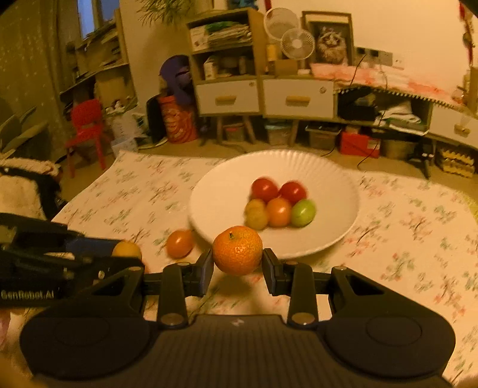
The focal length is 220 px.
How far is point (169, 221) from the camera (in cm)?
30.1
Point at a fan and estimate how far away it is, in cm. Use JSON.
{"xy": [298, 45], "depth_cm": 91.3}
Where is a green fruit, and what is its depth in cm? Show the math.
Position in the image: (304, 209)
Opposite edges: (302, 226), (304, 199)
Apparent size = sqrt((304 - 302)^2 + (226 - 199)^2) = 27 px
Physical size ≈ 3.1 cm
Depth = focal length * physical size / apparent size = 220 * 3.1 / 27 = 25.3 cm
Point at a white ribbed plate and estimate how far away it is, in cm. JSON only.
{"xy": [220, 197], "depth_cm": 29.5}
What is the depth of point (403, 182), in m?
0.297
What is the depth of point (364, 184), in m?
0.309
